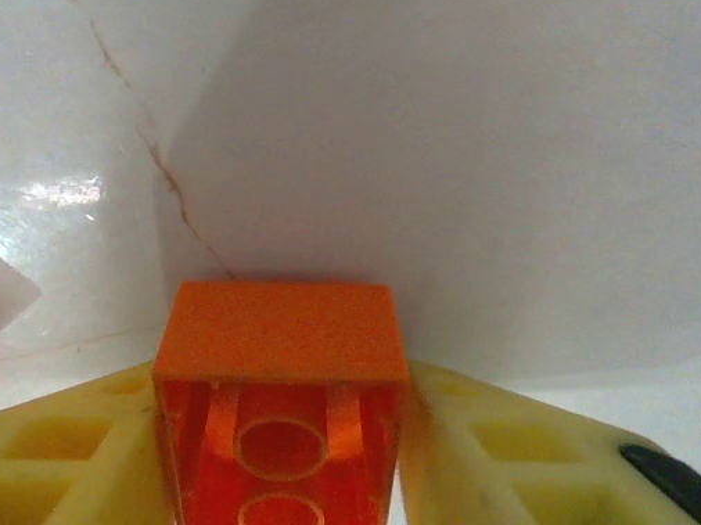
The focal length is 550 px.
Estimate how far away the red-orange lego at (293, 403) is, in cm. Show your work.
Physical size ≈ 3.2 cm
Edge pixels: (160, 403), (402, 403)
Apparent size = 402 - 160 = 242 px
Depth = focal length × physical size / apparent size = 550 × 3.2 / 242 = 7.3 cm
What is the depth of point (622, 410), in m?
0.10
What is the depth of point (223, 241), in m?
0.08
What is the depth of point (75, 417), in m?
0.07
